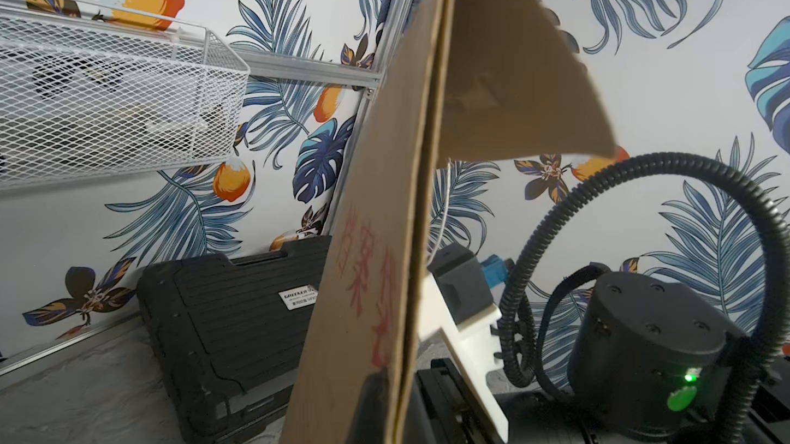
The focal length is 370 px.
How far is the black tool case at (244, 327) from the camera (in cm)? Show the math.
True span: about 25.7 cm
Edges: (232, 259), (262, 431)
Span in pixels = sqrt((262 - 232)^2 + (431 - 259)^2) = 175 px
Depth = focal length * true span / span in pixels = 370 * 25.7 / 175 = 54.3 cm
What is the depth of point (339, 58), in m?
0.740
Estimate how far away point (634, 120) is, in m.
0.619
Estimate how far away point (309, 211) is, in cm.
92.6
